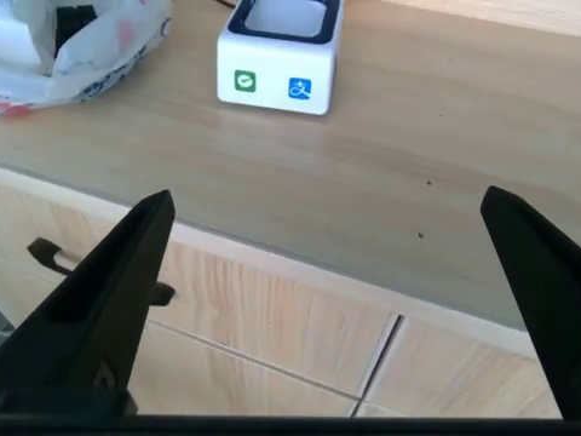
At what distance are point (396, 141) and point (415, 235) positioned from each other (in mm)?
84

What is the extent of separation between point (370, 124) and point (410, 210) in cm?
8.3

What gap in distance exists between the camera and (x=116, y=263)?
90mm

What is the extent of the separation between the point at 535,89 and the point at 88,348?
1.286 feet

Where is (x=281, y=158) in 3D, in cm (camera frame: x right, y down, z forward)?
(-0.5, -3.7, 24.8)

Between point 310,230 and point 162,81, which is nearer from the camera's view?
point 310,230

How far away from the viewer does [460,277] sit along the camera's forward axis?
0.200m

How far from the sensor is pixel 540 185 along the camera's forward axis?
0.254 meters

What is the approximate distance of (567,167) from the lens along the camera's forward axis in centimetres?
26.8

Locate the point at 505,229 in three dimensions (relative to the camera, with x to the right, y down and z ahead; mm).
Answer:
(61, 3, 110)

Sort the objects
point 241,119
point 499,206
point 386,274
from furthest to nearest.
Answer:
point 241,119
point 386,274
point 499,206

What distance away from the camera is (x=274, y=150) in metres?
0.253

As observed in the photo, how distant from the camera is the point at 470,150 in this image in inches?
10.68

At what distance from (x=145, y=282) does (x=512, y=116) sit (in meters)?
0.311

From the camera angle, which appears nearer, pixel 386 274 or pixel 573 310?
pixel 573 310

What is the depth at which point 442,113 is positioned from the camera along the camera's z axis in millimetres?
300

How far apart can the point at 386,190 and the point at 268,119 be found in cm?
9.7

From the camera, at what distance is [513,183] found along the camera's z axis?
0.829 feet

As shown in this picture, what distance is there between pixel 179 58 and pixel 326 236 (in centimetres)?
21.3

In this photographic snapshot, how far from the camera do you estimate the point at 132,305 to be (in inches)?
3.59

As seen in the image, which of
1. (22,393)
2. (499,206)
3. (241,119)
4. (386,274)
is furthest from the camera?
(241,119)

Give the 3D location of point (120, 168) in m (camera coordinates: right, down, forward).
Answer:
(-0.100, -0.029, 0.235)

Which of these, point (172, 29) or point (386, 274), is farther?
point (172, 29)
